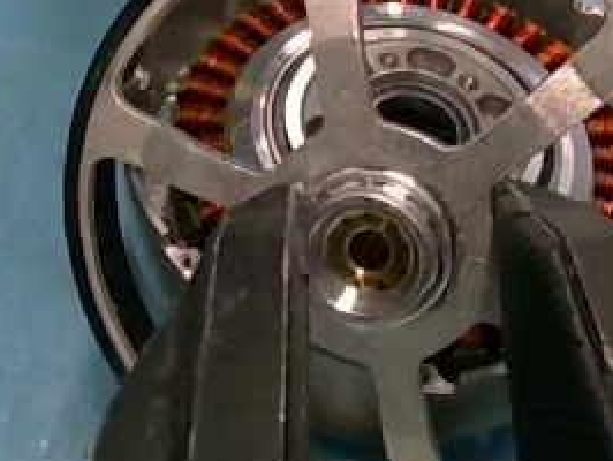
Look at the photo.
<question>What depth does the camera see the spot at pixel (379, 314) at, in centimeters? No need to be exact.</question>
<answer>About 11 cm from the camera.</answer>
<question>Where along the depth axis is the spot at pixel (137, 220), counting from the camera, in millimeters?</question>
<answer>About 119 mm from the camera.</answer>
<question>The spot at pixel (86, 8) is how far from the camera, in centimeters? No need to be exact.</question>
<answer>Estimated at 20 cm.</answer>
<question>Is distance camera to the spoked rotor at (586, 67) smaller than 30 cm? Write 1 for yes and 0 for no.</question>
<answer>1</answer>
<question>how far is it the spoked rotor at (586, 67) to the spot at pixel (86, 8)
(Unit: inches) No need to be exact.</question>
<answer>Roughly 5 in in a straight line.</answer>
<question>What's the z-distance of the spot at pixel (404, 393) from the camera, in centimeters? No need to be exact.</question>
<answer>11 cm or so.</answer>
